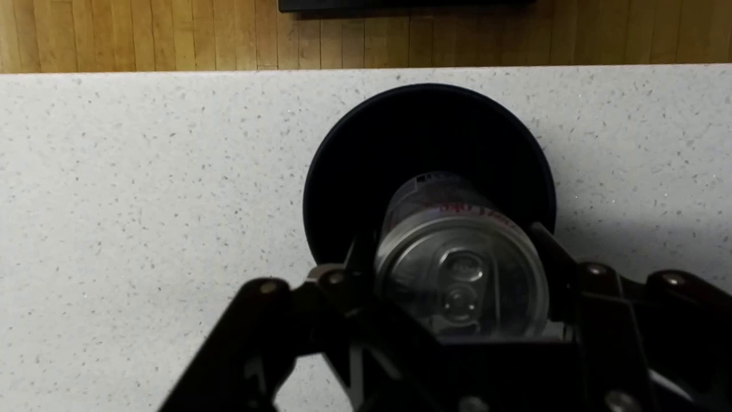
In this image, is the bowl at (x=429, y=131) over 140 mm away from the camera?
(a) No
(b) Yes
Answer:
b
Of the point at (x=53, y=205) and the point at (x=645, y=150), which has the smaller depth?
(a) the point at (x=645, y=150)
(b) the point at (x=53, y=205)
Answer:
a
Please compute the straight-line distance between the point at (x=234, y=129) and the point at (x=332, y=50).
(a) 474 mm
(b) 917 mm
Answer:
b
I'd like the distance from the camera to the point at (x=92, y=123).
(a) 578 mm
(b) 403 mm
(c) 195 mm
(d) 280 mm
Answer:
d
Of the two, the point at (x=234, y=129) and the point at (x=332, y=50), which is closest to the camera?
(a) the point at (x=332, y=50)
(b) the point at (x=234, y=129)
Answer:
b
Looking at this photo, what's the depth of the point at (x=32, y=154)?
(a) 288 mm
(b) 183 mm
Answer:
a
